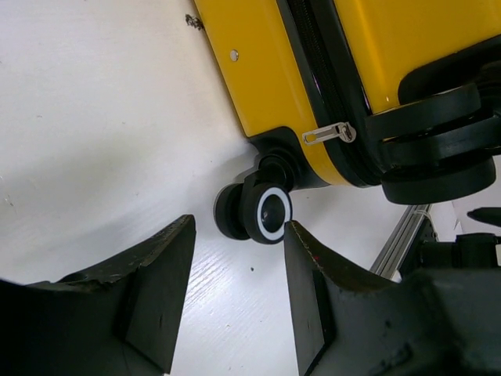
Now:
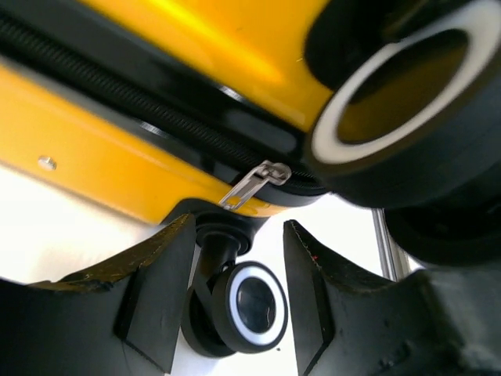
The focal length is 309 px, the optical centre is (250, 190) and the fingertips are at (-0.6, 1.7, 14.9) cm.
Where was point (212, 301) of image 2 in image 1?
[249, 194]
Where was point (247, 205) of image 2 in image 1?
[314, 146]
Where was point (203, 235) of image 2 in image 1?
[267, 159]
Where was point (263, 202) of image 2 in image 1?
[324, 151]
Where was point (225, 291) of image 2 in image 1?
[258, 195]
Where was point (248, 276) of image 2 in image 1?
[275, 194]
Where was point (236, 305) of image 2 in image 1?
[261, 208]
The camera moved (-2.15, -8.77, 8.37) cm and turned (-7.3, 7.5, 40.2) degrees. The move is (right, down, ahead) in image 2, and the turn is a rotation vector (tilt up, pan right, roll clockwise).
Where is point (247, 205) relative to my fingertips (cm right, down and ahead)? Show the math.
Same point in image 1: (314, 146)
Lens distortion: small
Corrected for the turn = (314, 146) rotated by (7.3, -7.5, -40.2) degrees = (220, 90)
Shift in y = 90 - 205 = -115 px
Pixels from centre = 90 - 190 = -100 px
Depth = (focal length * move down - pixels from centre * move ahead) / shift = (309 * (-8.77) - (-100) * 8.37) / (-115) = (-2709.93 - (-837)) / (-115) = -1872.93 / (-115) = 16.3 cm
Right of the camera = (x - centre x) * depth / focal length = (247 - 250) * 16.3 / 309 = -0.2 cm
Down from the camera = (y - centre y) * depth / focal length = (205 - 190) * 16.3 / 309 = 0.8 cm
Offset = (right, down, depth) - fingertips = (-0.2, 0.8, 16.3) - (-0.6, 1.7, 14.9) = (0.4, -0.9, 1.4) cm
Between the fingers? no
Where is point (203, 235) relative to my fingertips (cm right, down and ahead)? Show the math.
Same point in image 1: (267, 159)
Lens distortion: small
Corrected for the turn = (267, 159) rotated by (7.3, -7.5, -40.2) degrees = (191, 131)
Shift in y = 131 - 235 = -104 px
Pixels from centre = 131 - 190 = -59 px
Depth = (focal length * move down - pixels from centre * move ahead) / shift = (309 * (-8.77) - (-59) * 8.37) / (-104) = (-2709.93 - (-493.83)) / (-104) = -2216.1 / (-104) = 21.3 cm
Right of the camera = (x - centre x) * depth / focal length = (203 - 250) * 21.3 / 309 = -3.2 cm
Down from the camera = (y - centre y) * depth / focal length = (235 - 190) * 21.3 / 309 = 3.1 cm
Offset = (right, down, depth) - fingertips = (-3.2, 3.1, 21.3) - (-0.6, 1.7, 14.9) = (-2.6, 1.4, 6.4) cm
Between the fingers? no
